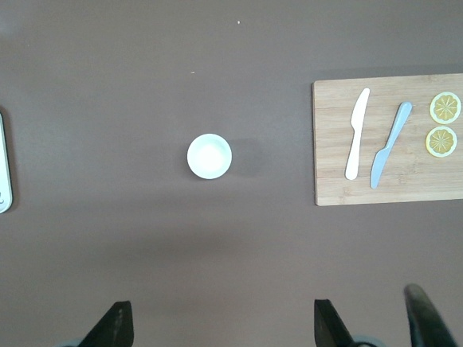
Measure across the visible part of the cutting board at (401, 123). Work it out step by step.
Real size ≈ 24.0 cm
Endpoints: (399, 76), (405, 201)
Size in the image = √((405 − 399)² + (201 − 76)²) = 125 px
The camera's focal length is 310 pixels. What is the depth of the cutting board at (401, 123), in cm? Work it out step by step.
Distance from the camera = focal length × real size ÷ size in the image = 310 × 24.0 ÷ 125 = 59.5 cm
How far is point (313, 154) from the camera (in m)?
0.605
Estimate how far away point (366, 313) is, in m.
0.642
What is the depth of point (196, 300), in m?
0.643
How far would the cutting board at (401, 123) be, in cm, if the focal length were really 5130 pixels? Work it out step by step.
Distance from the camera = focal length × real size ÷ size in the image = 5130 × 24.0 ÷ 125 = 985.0 cm
